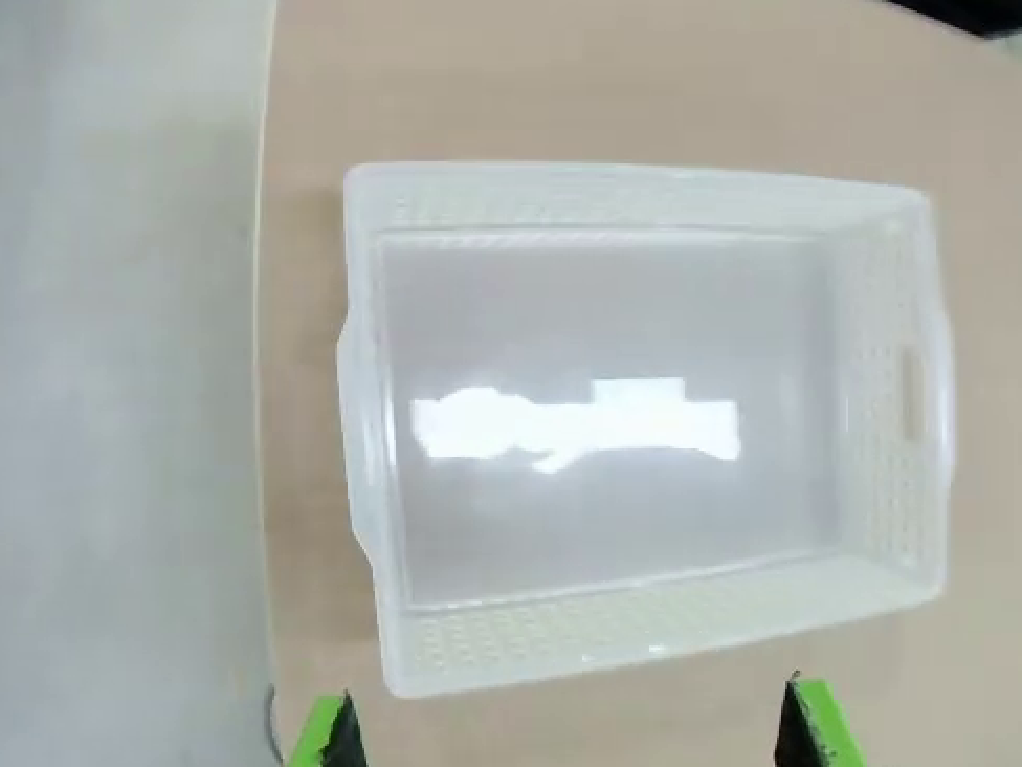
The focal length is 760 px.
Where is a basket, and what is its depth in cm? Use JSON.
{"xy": [643, 638], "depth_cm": 33.0}
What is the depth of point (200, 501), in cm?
104.5
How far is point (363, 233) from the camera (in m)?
0.276
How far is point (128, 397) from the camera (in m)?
0.997
